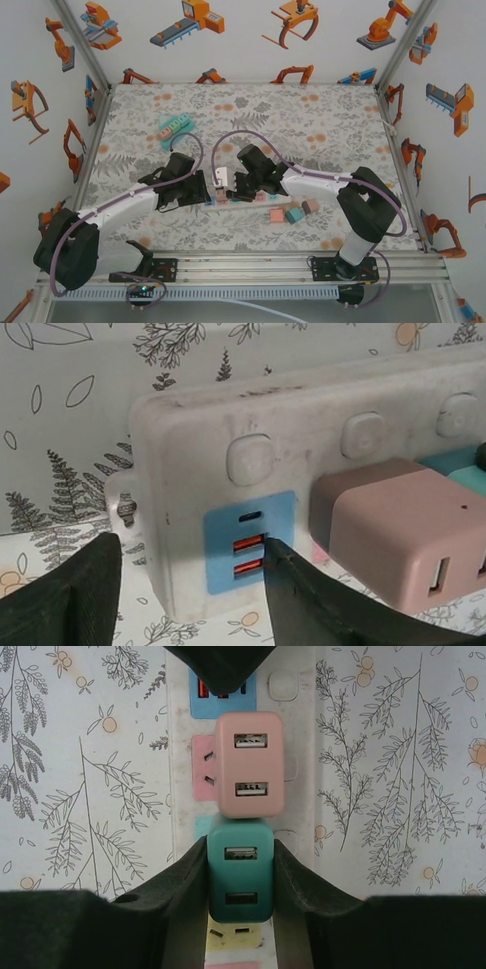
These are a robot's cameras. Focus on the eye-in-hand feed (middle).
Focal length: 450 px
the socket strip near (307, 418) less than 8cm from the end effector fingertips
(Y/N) Y
